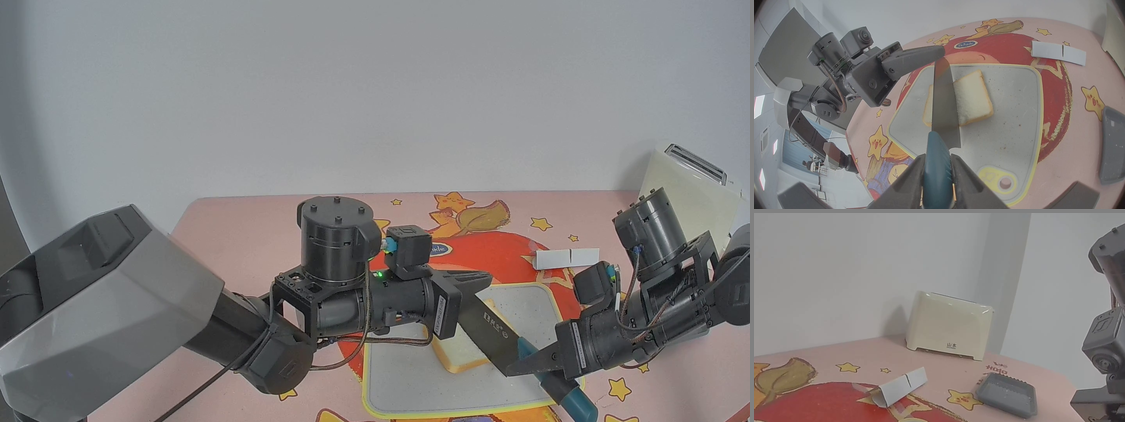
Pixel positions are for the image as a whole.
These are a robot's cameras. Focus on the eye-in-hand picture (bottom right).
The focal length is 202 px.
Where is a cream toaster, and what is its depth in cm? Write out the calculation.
Location: (949, 324)
Opposite edges: (909, 318), (988, 336)
Apparent span = √((988 - 909)² + (336 - 318)²) = 81 px
Real span ≈ 22.9 cm
Distance from the camera = focal length · real span / apparent span = 202 · 22.9 / 81 = 57.1 cm
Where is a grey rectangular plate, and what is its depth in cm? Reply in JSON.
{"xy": [1006, 393], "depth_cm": 36.7}
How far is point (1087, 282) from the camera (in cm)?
109.5
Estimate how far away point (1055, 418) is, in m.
0.30
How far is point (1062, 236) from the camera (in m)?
1.11
